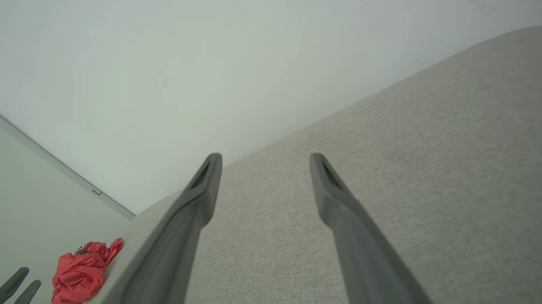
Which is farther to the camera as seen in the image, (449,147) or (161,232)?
(449,147)

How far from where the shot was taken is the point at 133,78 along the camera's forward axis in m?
0.64

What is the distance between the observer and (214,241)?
341 mm

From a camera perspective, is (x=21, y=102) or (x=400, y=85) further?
(x=21, y=102)

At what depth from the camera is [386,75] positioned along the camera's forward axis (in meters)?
0.56

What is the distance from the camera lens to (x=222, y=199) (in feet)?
1.39

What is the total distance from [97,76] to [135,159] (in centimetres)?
31.6

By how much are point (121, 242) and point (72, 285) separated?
131 millimetres

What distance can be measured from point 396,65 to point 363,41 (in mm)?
109

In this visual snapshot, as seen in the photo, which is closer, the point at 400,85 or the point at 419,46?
the point at 400,85

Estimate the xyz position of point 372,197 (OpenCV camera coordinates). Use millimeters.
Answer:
(112, 50, 247)

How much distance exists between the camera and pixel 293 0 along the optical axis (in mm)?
494

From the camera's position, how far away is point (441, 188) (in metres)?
0.21

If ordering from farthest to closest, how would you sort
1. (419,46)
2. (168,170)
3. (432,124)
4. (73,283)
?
(168,170) > (419,46) > (73,283) > (432,124)

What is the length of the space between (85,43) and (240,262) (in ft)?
2.45

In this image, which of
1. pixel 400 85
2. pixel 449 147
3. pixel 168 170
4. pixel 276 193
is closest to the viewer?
pixel 449 147

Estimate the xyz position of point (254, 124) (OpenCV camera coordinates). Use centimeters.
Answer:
(-5.1, -8.5, 68.1)

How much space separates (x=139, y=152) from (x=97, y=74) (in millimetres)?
291

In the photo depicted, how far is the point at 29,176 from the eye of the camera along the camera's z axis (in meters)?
0.76

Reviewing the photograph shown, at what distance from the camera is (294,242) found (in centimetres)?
25.9

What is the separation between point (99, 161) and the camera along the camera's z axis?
0.85 metres

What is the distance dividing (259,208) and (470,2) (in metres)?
0.62

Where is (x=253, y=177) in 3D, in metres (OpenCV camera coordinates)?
(-0.033, 0.048, 0.424)
